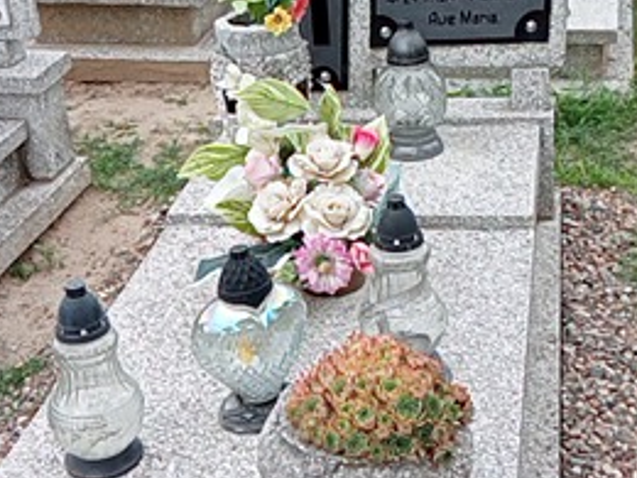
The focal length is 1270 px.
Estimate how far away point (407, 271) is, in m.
1.969
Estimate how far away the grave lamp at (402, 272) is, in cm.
204.2
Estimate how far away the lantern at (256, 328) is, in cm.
194.3
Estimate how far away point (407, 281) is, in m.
1.969
